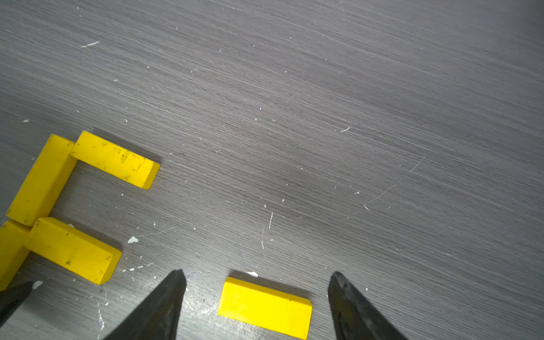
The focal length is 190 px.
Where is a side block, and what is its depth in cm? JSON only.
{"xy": [93, 150], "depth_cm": 21.3}
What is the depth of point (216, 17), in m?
0.259
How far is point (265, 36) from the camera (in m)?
0.253
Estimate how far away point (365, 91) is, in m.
0.238
